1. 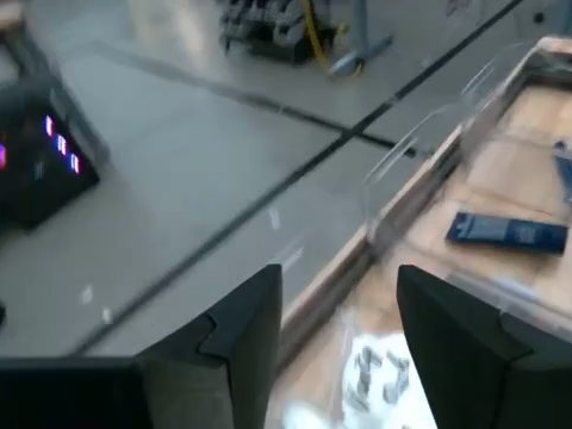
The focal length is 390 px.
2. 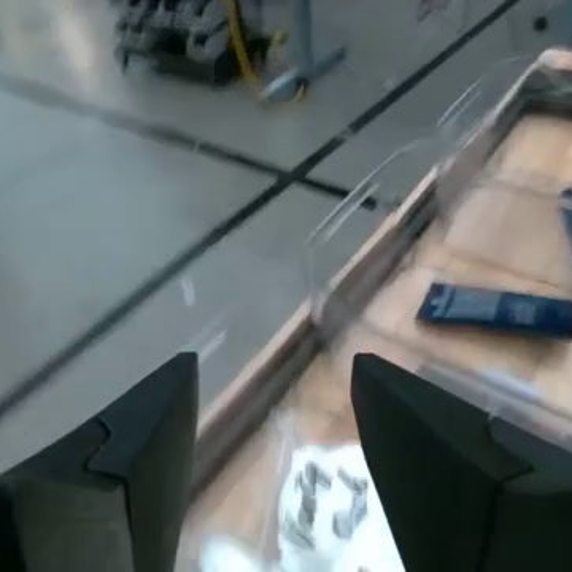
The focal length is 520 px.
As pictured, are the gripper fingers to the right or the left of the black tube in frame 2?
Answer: left
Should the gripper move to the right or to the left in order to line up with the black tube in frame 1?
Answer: right
